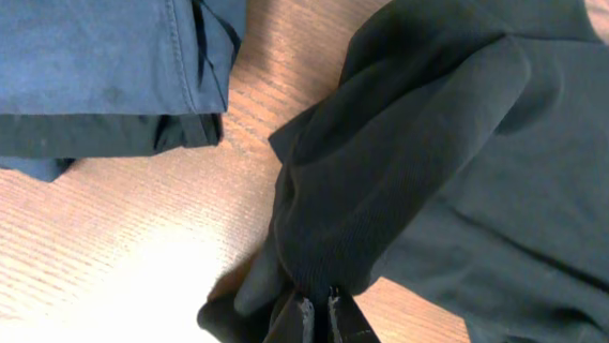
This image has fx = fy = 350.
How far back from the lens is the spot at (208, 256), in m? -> 0.291 m.
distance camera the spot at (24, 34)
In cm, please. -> 18.1 cm.
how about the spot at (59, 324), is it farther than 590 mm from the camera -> No.
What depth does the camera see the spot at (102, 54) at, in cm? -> 18.6 cm.
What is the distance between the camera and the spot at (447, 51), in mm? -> 278 mm.
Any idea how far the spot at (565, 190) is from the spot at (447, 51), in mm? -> 181 mm.
